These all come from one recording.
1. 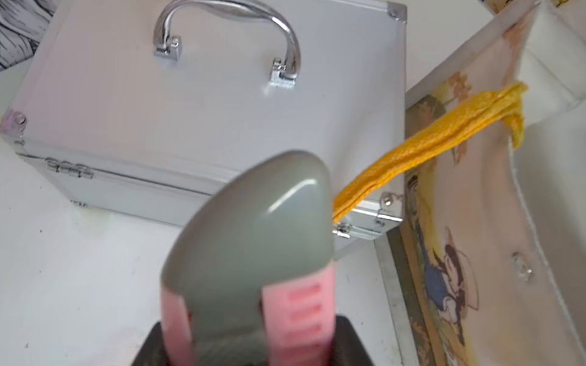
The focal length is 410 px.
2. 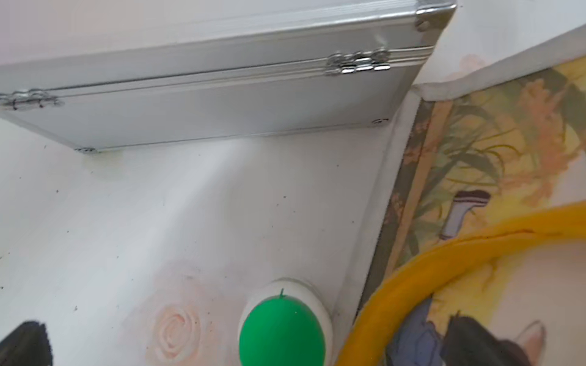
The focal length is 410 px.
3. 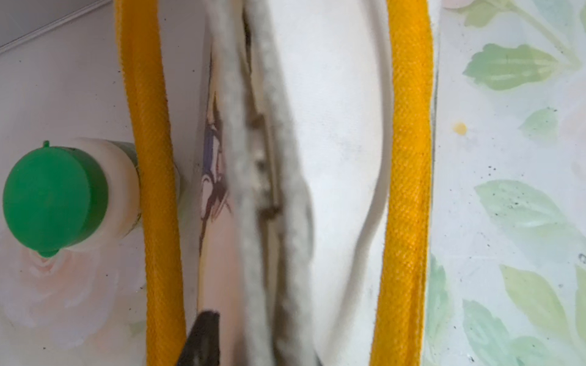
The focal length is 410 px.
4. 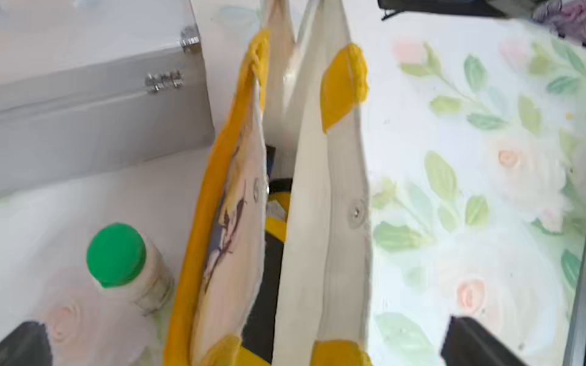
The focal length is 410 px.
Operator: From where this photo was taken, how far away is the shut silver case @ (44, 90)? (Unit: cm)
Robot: 29.8 cm
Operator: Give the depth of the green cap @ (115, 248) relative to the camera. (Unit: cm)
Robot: 29.3 cm
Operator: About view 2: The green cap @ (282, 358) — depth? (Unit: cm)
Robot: 20.5 cm
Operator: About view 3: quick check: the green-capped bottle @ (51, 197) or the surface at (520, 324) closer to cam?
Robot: the green-capped bottle @ (51, 197)
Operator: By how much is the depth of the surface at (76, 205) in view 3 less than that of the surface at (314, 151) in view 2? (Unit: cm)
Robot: 15.9 cm
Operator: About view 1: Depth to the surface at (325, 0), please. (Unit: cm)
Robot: 30.3 cm
